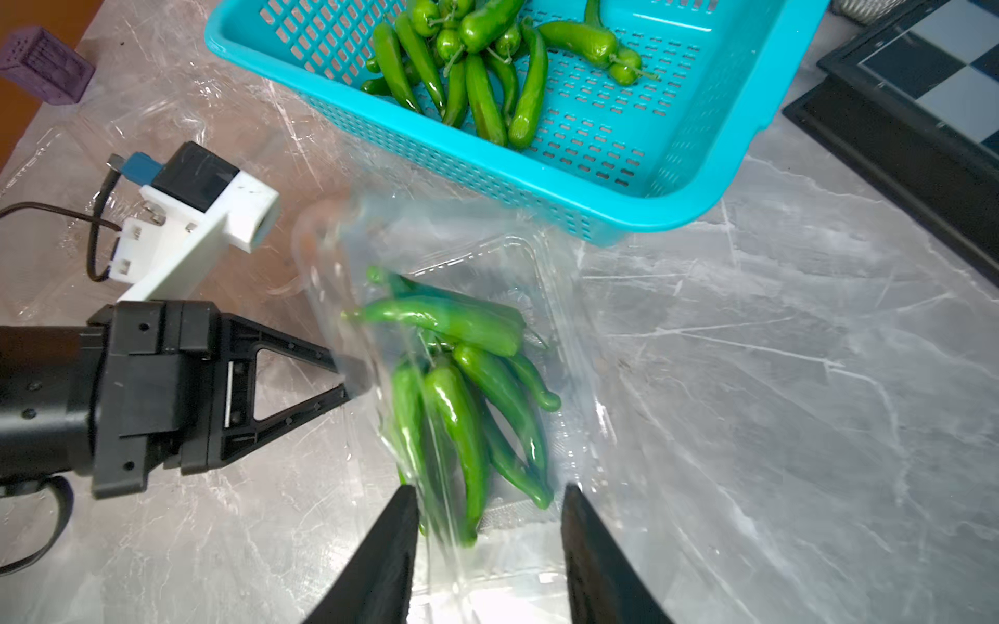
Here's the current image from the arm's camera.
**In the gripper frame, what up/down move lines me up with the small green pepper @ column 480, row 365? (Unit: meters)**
0.022 m down

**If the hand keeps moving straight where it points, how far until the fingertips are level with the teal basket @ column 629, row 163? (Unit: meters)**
0.218 m

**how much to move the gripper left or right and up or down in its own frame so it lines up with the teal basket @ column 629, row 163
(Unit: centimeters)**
10.3 cm right and 6.0 cm up

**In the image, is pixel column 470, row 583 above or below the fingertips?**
Below

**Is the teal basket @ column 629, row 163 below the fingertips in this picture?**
No

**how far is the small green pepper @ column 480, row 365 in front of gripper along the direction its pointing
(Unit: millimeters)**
92 mm

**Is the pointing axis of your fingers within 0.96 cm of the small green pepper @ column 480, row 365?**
No

